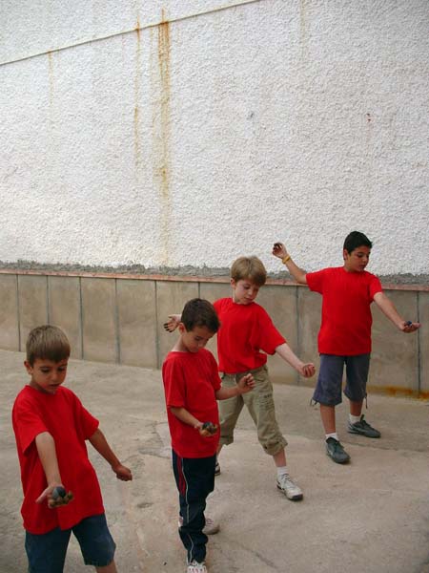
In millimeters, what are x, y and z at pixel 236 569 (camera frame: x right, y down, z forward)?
(92, 1165, 2830)

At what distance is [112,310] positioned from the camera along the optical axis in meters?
6.46

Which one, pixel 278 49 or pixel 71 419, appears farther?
pixel 278 49

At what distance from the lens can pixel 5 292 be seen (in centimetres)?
720

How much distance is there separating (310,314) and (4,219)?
3599 millimetres

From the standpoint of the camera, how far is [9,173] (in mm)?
7141

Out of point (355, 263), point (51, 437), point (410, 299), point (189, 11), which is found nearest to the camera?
point (51, 437)

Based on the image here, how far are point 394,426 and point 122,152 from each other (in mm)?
3460

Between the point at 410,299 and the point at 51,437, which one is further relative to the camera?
the point at 410,299

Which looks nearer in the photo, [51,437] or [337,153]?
[51,437]

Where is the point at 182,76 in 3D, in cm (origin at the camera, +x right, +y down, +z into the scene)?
(-28, -182, 596)

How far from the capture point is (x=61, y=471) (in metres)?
2.32

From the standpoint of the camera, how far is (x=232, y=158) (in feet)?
18.7

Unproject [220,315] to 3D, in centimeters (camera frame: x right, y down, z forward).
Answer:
(3, 15, 362)

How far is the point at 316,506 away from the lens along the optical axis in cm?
335

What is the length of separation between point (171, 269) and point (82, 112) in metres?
1.81

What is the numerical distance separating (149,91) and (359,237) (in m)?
2.93

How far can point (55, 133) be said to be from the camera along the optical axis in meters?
6.75

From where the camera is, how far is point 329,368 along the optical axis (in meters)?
4.16

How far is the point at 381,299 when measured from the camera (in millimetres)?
3990

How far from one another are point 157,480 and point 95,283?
3122mm

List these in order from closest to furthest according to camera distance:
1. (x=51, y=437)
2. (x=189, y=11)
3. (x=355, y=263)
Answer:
(x=51, y=437), (x=355, y=263), (x=189, y=11)

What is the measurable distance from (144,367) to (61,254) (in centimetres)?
145
